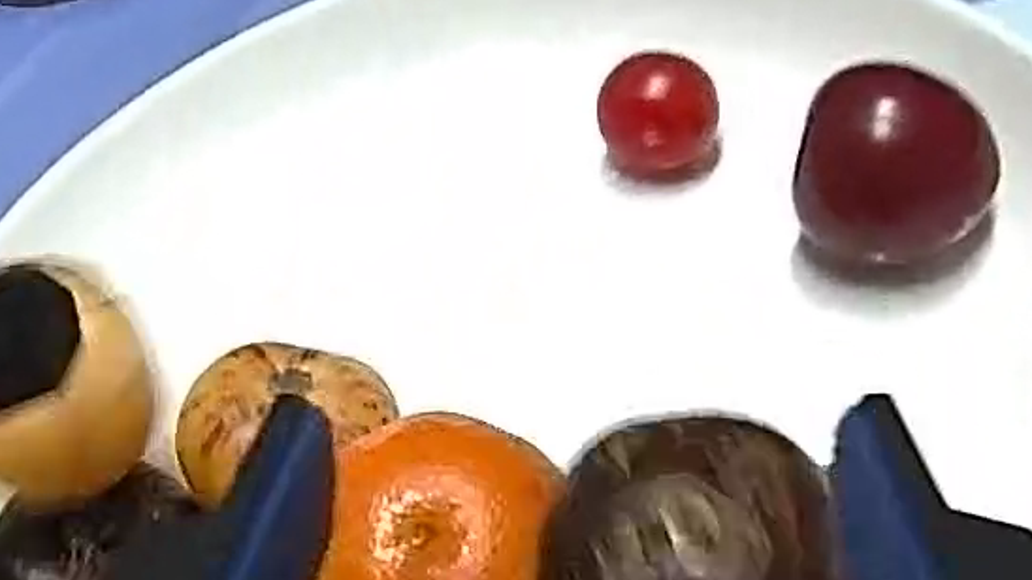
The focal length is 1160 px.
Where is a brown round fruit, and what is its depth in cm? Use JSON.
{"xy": [693, 556], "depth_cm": 13.8}
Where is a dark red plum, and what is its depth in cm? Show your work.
Location: (895, 164)
Edges: (897, 64), (897, 283)
Size in pixels = 283 - 64 = 219 px
Physical size ≈ 4.2 cm
Distance = focal length * physical size / size in pixels = 1160 * 4.2 / 219 = 22.2 cm
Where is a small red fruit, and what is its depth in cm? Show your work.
Location: (660, 117)
Edges: (654, 51), (661, 184)
Size in pixels = sqrt((661 - 654)^2 + (184 - 51)^2) = 133 px
Physical size ≈ 2.9 cm
Distance = focal length * physical size / size in pixels = 1160 * 2.9 / 133 = 25.3 cm
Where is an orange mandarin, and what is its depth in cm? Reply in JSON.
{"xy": [439, 556], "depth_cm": 15.4}
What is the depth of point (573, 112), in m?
0.28
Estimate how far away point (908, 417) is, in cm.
20.1
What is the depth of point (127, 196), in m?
0.26
